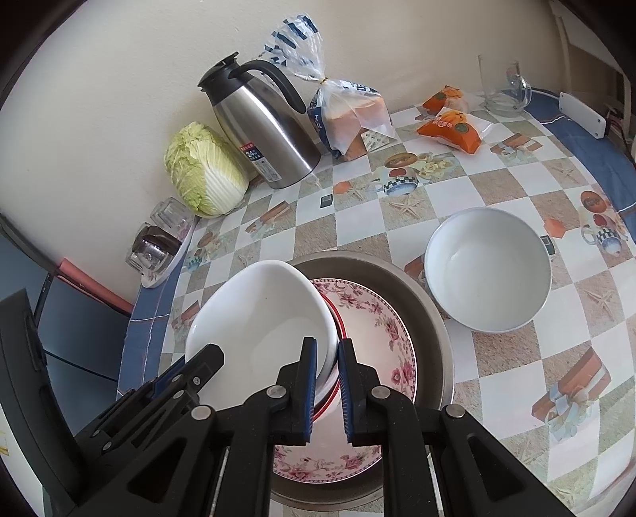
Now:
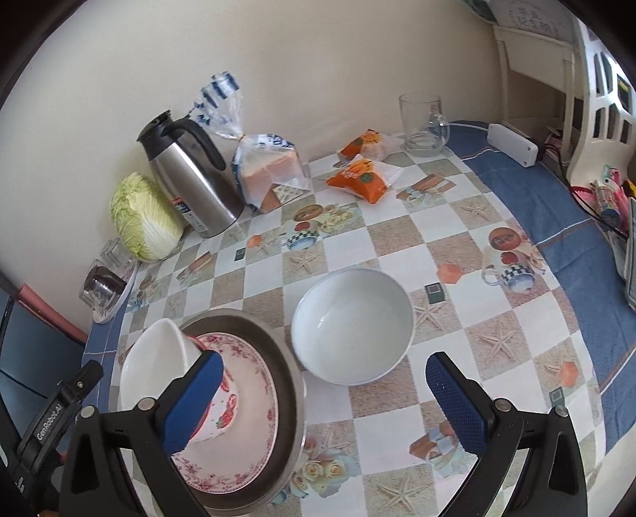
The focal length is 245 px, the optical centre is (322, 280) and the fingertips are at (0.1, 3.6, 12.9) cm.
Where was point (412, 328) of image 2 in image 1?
[550, 270]
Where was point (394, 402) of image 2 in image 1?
[519, 358]
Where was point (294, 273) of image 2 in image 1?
[398, 218]
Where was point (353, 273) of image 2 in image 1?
[480, 212]
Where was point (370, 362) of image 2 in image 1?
[507, 309]
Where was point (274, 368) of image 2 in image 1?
[404, 317]
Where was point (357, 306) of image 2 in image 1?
[488, 248]
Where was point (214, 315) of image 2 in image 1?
[318, 258]
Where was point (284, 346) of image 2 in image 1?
[419, 288]
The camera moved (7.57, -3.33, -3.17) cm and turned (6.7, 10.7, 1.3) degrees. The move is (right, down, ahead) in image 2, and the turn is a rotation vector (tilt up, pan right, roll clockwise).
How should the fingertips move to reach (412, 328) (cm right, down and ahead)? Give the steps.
In image 1: (550, 270)
Lens distortion: too large to triangulate
Depth ≈ 19.0 cm
Right of the camera ≈ 7.4 cm
Down from the camera ≈ 3.9 cm
From the fingertips = (right, down, depth) − fingertips = (7.4, 3.9, 19.0) − (0.1, 3.6, 12.9) = (7.3, 0.3, 6.1) cm
Would the fingertips close on that exact spot? no
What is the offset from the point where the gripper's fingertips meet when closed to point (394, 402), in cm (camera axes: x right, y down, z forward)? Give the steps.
In image 1: (519, 358)
Lens distortion: too large to triangulate
Depth ≈ 20.8 cm
Right of the camera ≈ 6.9 cm
Down from the camera ≈ 11.8 cm
From the fingertips = (right, down, depth) − fingertips = (6.9, 11.8, 20.8) − (0.1, 3.6, 12.9) = (6.8, 8.2, 7.9) cm
Would the fingertips close on that exact spot? no
